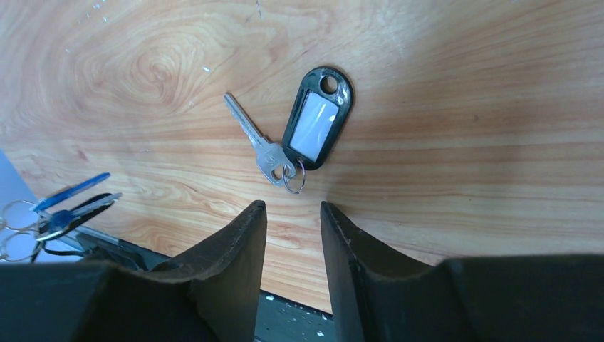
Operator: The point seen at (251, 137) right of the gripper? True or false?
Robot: false
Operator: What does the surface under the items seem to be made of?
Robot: It seems to be made of wood or a wood-look material.
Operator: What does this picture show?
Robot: A key attached by a ring to a dark tag lies on a wood-grain surface, with two black gripper fingers in front and more metal rings and blue and dark items at the left edge.
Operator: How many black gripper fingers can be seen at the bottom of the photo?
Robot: Two fingers
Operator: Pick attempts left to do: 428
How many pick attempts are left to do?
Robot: There are 428 pick attempts left to do.
